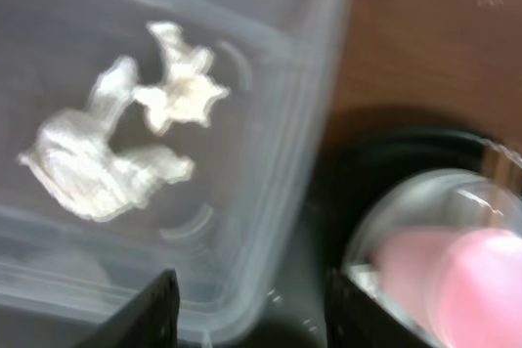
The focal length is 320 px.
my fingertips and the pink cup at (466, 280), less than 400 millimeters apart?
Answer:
yes
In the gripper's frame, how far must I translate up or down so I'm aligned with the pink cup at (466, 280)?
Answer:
down by 59 millimeters
